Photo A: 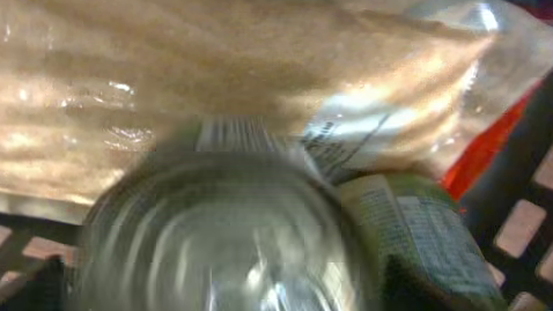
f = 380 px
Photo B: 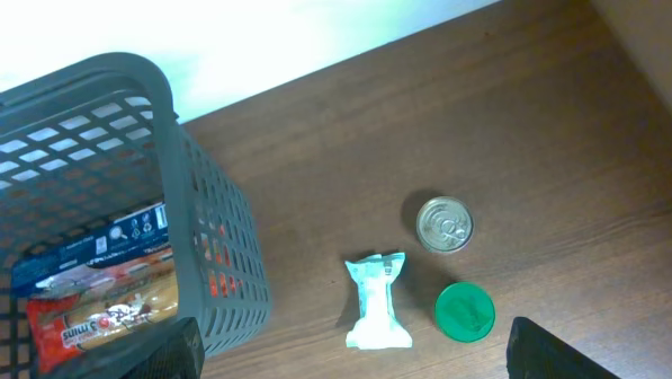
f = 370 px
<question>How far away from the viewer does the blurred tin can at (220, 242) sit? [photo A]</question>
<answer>75 millimeters</answer>
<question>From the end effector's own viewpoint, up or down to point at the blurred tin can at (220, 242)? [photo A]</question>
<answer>up</answer>
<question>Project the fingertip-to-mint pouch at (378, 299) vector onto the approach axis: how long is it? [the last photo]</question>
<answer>298 millimeters</answer>
